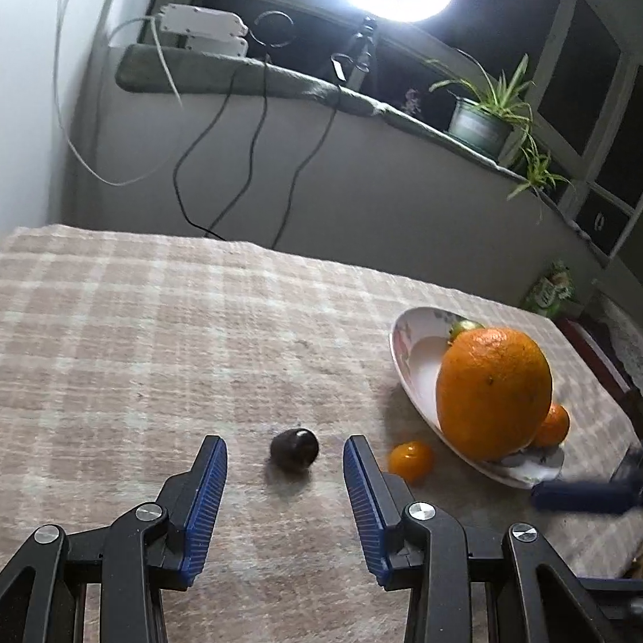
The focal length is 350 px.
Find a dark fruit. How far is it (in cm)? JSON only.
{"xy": [294, 448], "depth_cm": 17.0}
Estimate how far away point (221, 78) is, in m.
0.40
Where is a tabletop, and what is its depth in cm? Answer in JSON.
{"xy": [74, 339], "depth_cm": 19.2}
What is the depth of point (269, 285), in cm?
29.5
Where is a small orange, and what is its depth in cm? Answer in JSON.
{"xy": [411, 461], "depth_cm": 18.3}
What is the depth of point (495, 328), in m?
0.17
